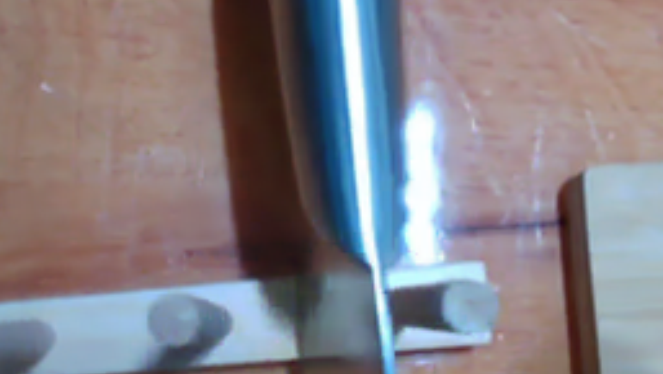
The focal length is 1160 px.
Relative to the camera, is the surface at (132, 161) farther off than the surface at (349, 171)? yes
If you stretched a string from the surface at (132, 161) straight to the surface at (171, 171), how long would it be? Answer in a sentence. The distance of the surface at (132, 161) from the surface at (171, 171) is about 1.0cm.
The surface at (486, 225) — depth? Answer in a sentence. In this image, the depth of the surface at (486, 225) is roughly 29.7cm.
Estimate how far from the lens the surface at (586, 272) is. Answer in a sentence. The camera depth at the surface at (586, 272) is 28.3cm.
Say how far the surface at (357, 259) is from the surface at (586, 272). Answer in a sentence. The distance of the surface at (357, 259) from the surface at (586, 272) is about 8.8cm.
